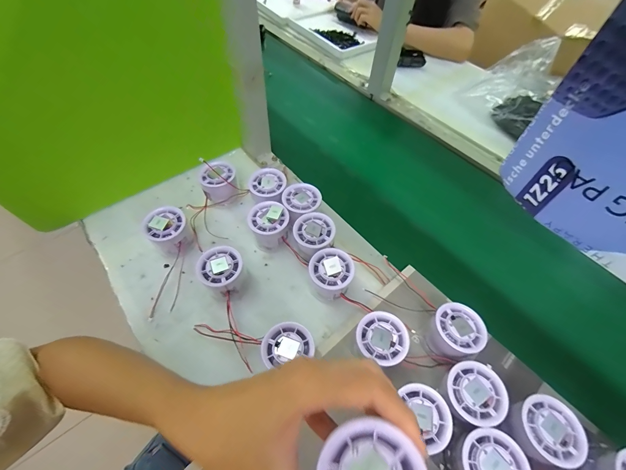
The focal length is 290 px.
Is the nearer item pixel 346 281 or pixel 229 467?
pixel 229 467

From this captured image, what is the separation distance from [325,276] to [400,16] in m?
0.542

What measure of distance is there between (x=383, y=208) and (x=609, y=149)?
0.436 metres

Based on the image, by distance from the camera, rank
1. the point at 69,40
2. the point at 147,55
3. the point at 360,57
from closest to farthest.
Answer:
the point at 69,40 → the point at 147,55 → the point at 360,57

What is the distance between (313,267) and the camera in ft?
1.244

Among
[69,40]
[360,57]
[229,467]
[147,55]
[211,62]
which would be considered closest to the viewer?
[229,467]

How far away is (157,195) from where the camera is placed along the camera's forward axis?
503 mm

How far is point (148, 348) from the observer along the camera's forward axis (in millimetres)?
367

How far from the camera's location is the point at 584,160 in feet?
0.566

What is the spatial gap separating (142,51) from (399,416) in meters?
0.605

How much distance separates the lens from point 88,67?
0.383m

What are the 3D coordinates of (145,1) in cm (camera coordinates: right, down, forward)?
(-24.3, -33.9, 42.7)

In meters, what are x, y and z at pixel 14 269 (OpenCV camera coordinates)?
(-1.520, 0.175, 1.498)

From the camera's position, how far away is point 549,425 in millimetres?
282

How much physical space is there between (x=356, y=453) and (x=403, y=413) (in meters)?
0.034

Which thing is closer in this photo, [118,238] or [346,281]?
[346,281]

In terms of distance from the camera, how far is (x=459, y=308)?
13.85 inches

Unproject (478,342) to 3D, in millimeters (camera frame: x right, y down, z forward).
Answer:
(185, 120, 329)

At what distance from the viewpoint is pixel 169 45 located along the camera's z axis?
53.3cm

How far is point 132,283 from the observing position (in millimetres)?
414

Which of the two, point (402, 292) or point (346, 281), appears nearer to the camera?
point (346, 281)

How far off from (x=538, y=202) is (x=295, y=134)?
0.441 m

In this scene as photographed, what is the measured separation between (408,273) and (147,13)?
1.818ft
